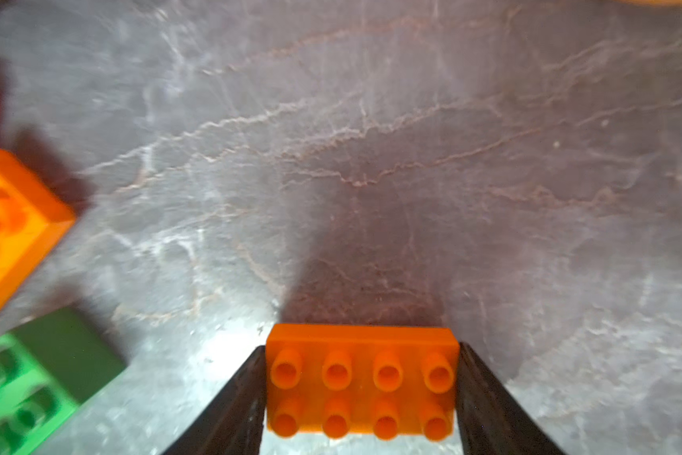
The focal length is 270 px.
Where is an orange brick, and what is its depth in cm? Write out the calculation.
Pixel: (355, 379)
Edge pixels: (268, 379), (454, 385)
Apparent size = sqrt((454 - 268)^2 + (385 - 379)^2) = 186 px
Physical size ≈ 5.7 cm
Depth = focal length * physical size / apparent size = 270 * 5.7 / 186 = 8.3 cm
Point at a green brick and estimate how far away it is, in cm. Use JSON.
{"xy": [49, 362], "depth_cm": 8.7}
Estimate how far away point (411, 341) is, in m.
0.086
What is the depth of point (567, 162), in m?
0.097
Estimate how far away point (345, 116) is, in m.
0.096
